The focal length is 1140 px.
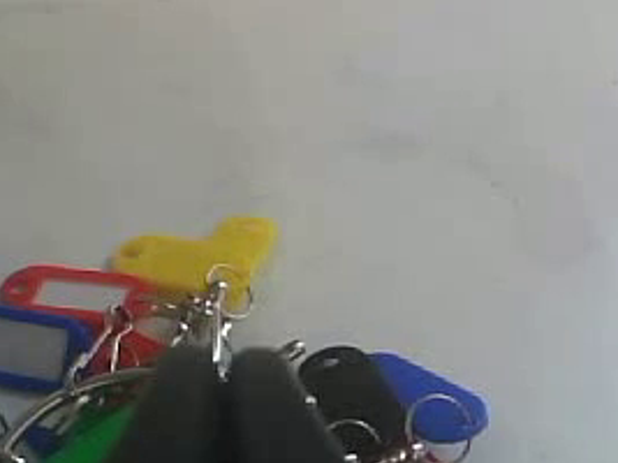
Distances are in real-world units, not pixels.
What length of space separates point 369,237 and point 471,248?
0.033 meters

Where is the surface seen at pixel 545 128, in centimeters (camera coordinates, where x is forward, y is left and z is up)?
(44.0, -8.9, 3.9)

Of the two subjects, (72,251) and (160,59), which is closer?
(72,251)

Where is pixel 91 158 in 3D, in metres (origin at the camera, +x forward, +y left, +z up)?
(0.408, 0.079, 0.026)

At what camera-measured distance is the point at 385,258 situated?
1.247 ft

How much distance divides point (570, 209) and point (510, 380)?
8.5 cm

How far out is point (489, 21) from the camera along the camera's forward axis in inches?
19.62

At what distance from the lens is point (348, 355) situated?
33.3cm

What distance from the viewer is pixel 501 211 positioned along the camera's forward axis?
0.401 metres

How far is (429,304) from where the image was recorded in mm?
365

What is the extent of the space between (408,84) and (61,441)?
21.8 cm

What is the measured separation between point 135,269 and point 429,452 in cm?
11.1

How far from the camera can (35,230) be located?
37.6cm

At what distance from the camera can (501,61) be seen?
1.558 feet

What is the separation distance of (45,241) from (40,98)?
8.4 centimetres

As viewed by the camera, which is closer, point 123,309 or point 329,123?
point 123,309

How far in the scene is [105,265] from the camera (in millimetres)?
367

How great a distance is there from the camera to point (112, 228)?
380mm

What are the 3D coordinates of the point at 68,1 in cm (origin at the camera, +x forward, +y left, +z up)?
(49.0, 10.6, 10.1)
